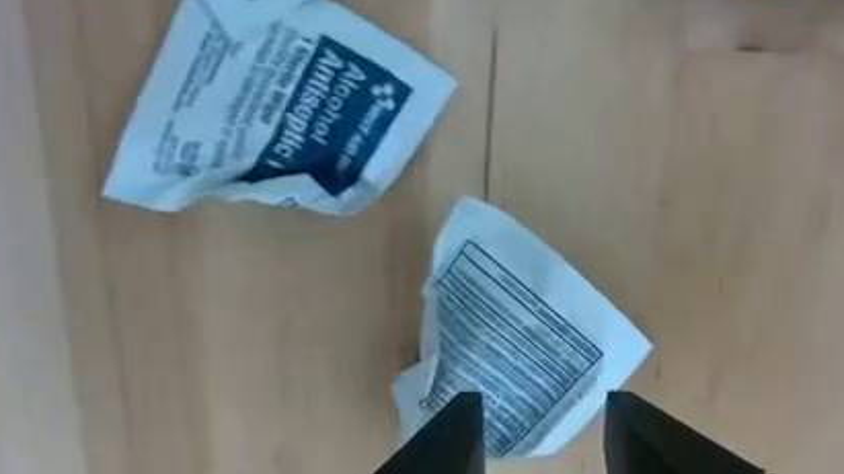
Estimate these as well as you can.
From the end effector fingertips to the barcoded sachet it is 2 cm.
